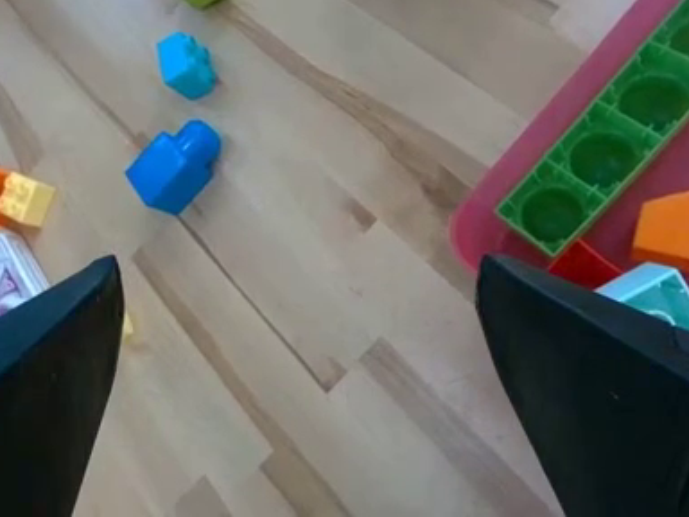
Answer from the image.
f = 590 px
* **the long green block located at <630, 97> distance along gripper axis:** 152 millimetres
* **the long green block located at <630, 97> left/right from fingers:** 149 millimetres to the right
